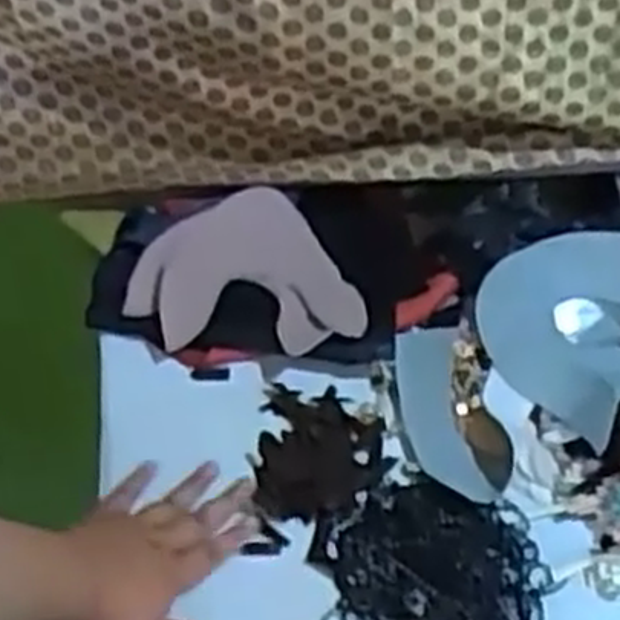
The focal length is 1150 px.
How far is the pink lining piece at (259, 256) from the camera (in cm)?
94.3
